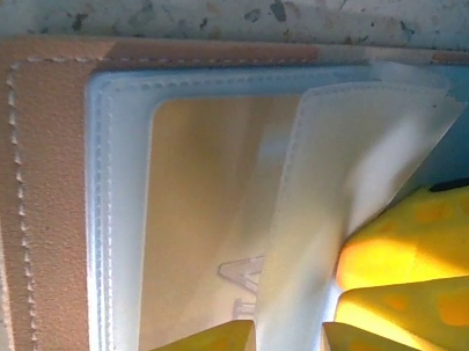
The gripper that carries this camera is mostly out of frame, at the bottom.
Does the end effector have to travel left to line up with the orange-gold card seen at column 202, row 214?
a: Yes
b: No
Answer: a: Yes
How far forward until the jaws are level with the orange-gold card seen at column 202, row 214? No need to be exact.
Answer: 11 millimetres
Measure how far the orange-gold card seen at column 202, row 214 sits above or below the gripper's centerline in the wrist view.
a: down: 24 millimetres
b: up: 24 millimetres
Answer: b: up: 24 millimetres
